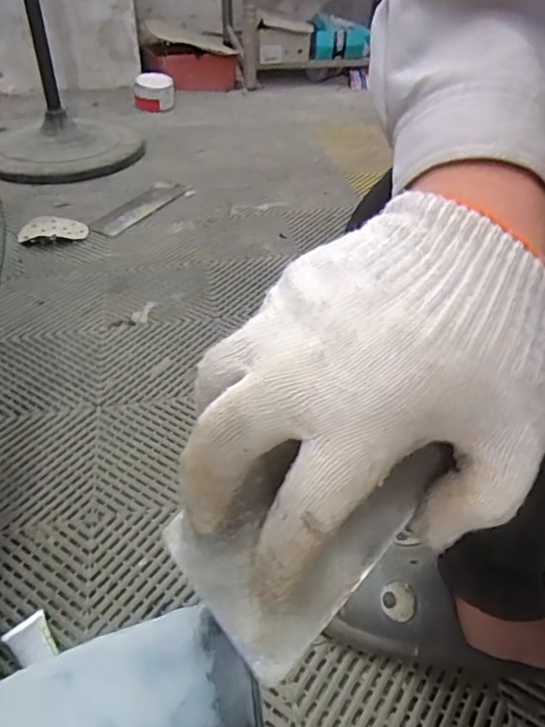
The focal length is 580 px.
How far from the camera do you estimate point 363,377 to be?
7.85 inches

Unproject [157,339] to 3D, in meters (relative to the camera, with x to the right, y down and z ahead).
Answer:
(-0.188, -0.039, 0.955)

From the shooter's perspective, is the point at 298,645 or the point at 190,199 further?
the point at 190,199

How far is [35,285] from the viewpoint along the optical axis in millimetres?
1061

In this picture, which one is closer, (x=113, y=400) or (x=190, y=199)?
(x=113, y=400)

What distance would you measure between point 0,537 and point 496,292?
0.651 meters

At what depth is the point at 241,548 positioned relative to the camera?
0.795 ft

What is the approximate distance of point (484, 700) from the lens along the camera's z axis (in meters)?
0.553

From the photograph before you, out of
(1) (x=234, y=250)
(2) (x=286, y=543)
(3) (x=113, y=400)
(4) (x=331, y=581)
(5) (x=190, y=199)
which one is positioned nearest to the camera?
(2) (x=286, y=543)

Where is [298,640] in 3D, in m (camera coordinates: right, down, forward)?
(0.010, 0.108, 0.227)

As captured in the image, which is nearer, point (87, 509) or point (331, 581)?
point (331, 581)

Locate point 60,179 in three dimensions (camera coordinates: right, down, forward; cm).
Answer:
(-49.4, -42.9, 136.2)

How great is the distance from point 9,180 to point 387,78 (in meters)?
1.291

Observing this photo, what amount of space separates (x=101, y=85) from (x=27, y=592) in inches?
63.88

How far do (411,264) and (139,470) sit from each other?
24.09 inches

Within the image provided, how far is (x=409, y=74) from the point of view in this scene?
265 mm

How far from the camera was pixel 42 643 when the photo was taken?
56.7cm

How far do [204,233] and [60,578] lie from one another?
0.801 meters

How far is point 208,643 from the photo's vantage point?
22.6cm

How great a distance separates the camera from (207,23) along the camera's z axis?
2.229 m

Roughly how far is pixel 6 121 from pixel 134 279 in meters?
0.810

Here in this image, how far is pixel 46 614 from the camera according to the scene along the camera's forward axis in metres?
0.595

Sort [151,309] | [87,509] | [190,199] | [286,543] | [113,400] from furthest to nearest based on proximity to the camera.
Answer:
[190,199] → [151,309] → [113,400] → [87,509] → [286,543]
